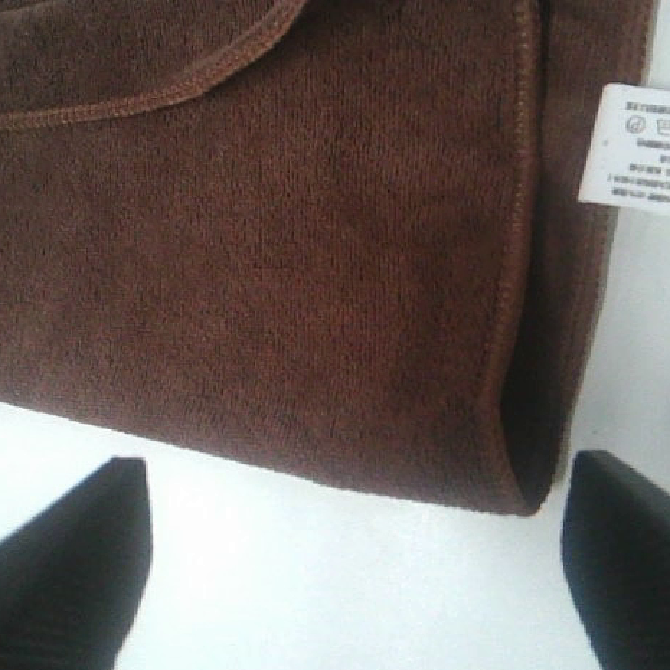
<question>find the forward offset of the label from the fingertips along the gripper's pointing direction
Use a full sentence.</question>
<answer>The fingertips would draw even with the label after a forward move of 0.9 cm.</answer>
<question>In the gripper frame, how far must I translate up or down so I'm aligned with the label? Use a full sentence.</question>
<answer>In the gripper's frame, the label sits relative to its pointing line, up or down, at 5.7 cm up.</answer>
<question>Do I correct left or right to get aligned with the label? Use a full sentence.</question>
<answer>Compared with the jaws, the label is off to the right.</answer>
